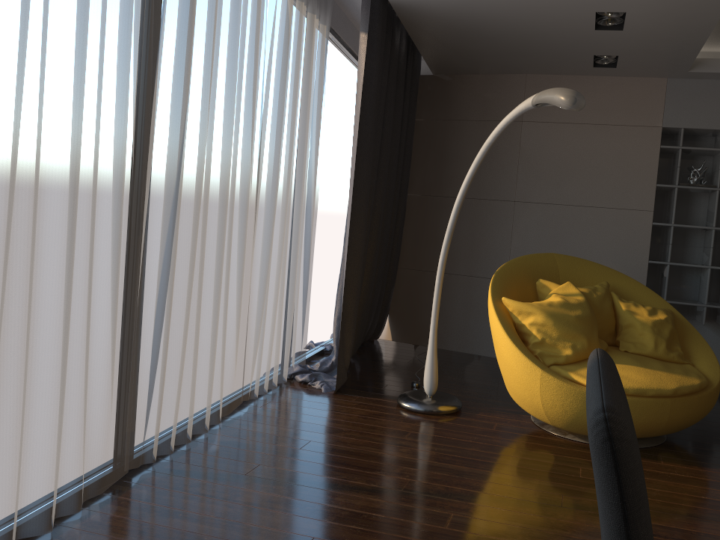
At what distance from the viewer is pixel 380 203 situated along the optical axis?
503 centimetres

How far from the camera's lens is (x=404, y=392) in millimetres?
4380

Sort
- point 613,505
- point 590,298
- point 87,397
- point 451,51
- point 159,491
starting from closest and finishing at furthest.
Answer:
point 613,505
point 87,397
point 159,491
point 590,298
point 451,51

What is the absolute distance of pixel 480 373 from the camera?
16.7 ft

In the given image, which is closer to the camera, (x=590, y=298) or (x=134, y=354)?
(x=134, y=354)

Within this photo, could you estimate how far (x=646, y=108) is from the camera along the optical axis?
5239 mm

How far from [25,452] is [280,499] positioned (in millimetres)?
911

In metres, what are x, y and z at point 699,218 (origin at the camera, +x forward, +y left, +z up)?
(5.46, -2.95, 0.45)

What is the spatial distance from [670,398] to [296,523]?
210 centimetres

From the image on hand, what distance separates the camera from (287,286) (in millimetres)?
4329

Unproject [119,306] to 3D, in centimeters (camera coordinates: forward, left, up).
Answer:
(258, 90, -14)

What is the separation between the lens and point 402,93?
526 centimetres

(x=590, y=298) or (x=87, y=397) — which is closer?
(x=87, y=397)

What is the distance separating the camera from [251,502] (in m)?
2.59

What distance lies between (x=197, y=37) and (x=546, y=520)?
250 cm

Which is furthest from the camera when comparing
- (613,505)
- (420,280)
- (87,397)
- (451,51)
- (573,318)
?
(420,280)

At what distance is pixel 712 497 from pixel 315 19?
3.52 metres

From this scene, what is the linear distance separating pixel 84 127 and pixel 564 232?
13.7 ft

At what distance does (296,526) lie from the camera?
7.89 ft

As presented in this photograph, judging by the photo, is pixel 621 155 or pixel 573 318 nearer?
pixel 573 318

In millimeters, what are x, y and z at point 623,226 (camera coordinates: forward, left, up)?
(5340, -2216, 361)

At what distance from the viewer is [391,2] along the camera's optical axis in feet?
13.6

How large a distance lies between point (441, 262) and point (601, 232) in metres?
2.12
